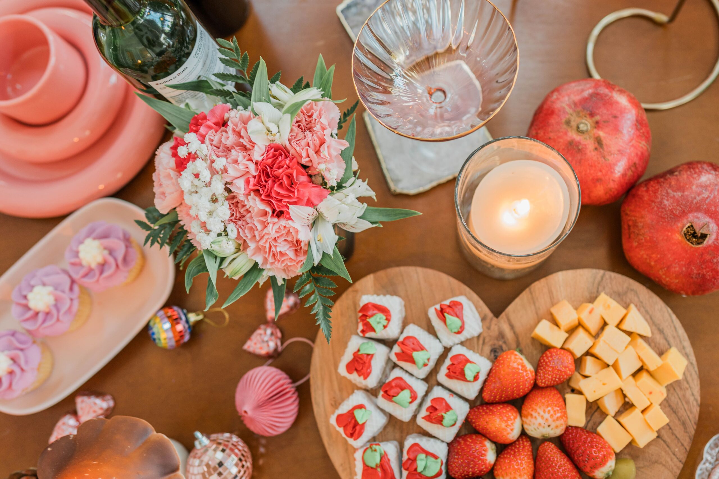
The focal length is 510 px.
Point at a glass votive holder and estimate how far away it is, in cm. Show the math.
Pixel: (470, 191)
Edges: (490, 276), (535, 139)
Size in the image = sqrt((535 - 490)^2 + (276 - 139)^2) = 144 px
Physical size: about 11.1 cm
Depth = focal length * physical size / size in the image = 510 * 11.1 / 144 = 39.3 cm
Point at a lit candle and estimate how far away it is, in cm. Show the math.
Pixel: (520, 207)
Edges: (474, 234), (564, 181)
Size in the image = sqrt((564 - 474)^2 + (234 - 181)^2) = 104 px
Physical size: about 8.2 cm
Depth = focal length * physical size / size in the image = 510 * 8.2 / 104 = 40.2 cm
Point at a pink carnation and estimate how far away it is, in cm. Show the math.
Pixel: (269, 235)
Edges: (230, 195), (300, 267)
Size in the image = sqrt((300 - 230)^2 + (267 - 195)^2) = 100 px
Physical size: about 6.0 cm
Depth = focal length * physical size / size in the image = 510 * 6.0 / 100 = 30.6 cm
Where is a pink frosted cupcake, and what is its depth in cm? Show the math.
Pixel: (103, 256)
Edges: (65, 253), (144, 259)
Size in the image = sqrt((144 - 65)^2 + (259 - 253)^2) = 79 px
Physical size: about 6.9 cm
Depth = focal length * physical size / size in the image = 510 * 6.9 / 79 = 44.5 cm
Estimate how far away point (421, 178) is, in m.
0.460
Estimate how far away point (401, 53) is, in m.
0.414
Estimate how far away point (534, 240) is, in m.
0.396
